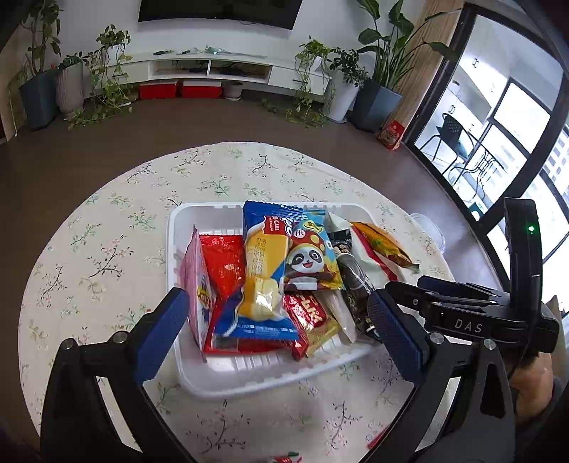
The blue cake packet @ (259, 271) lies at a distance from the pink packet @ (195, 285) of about 5.4 centimeters.
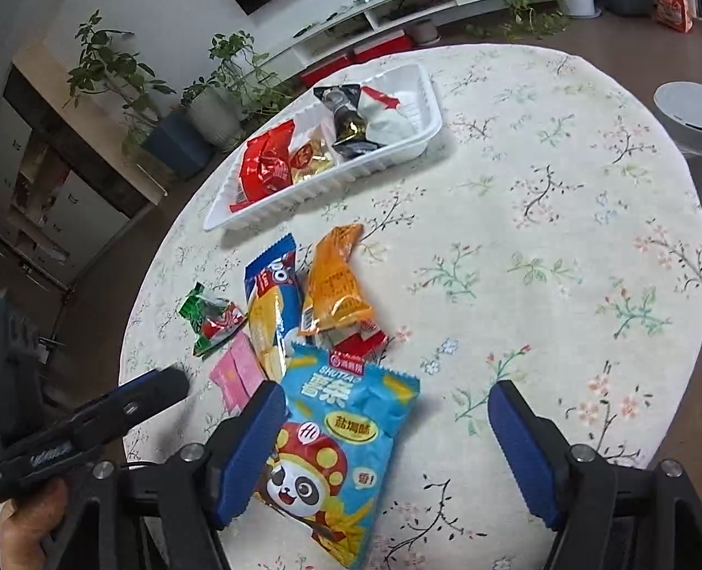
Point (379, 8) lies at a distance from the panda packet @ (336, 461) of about 224.1 centimeters.
